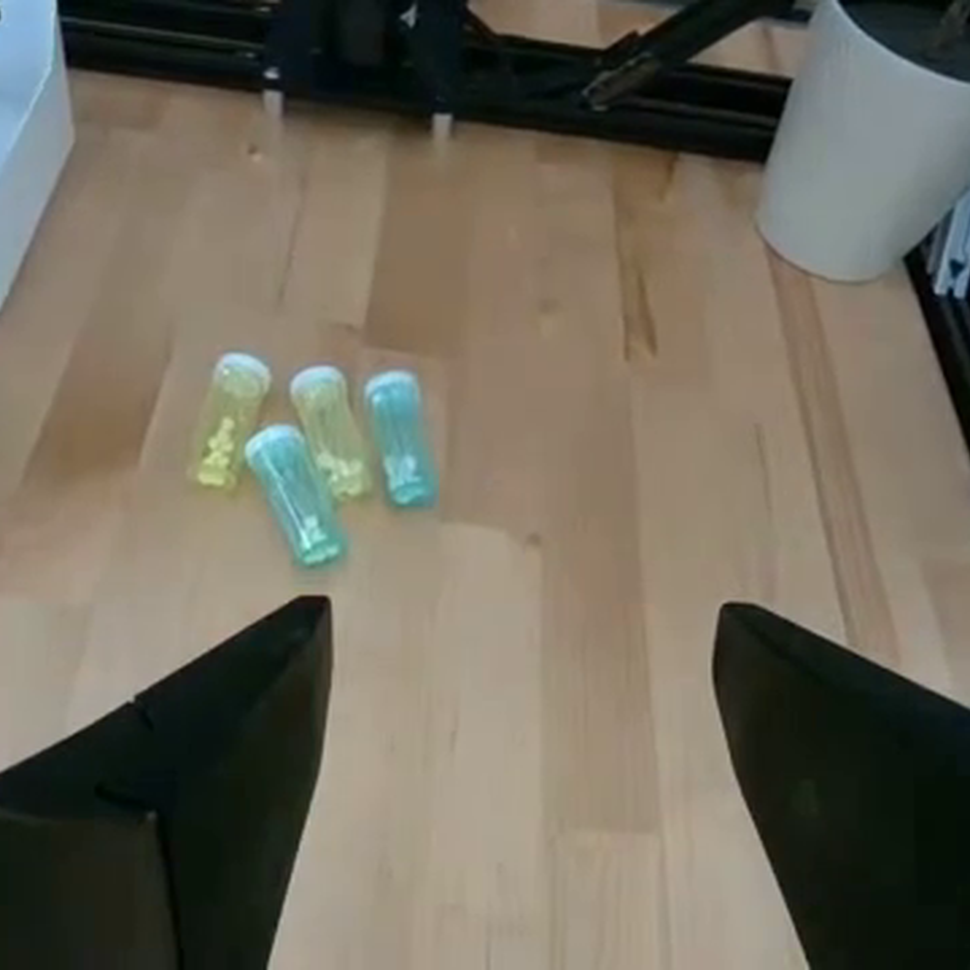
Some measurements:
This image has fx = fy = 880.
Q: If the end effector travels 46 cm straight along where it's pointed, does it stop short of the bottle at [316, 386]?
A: No
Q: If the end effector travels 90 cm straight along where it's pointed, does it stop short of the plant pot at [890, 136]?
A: No
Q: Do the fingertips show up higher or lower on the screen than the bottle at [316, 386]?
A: The fingertips are lower in the camera image.
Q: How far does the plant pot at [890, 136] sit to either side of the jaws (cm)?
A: Around 21.5 cm right.
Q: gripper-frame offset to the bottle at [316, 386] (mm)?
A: Shift 72 mm left, 36 mm down and 304 mm forward.
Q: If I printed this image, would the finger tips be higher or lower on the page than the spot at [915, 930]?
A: In the image, the finger tips appear higher than the spot at [915, 930].
